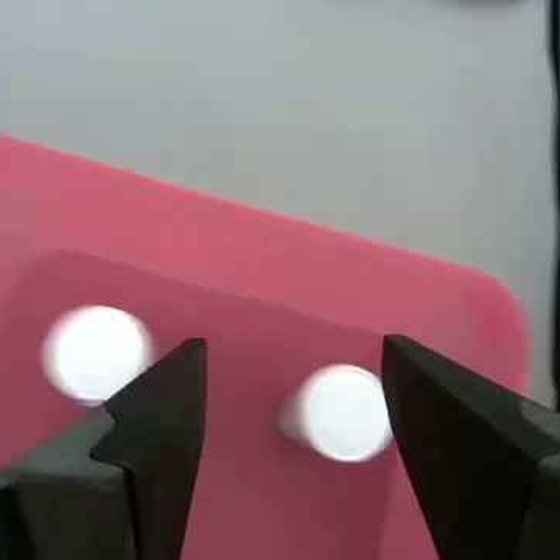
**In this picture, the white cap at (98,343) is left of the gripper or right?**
Left

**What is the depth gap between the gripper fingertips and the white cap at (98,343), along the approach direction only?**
About 1.0 in

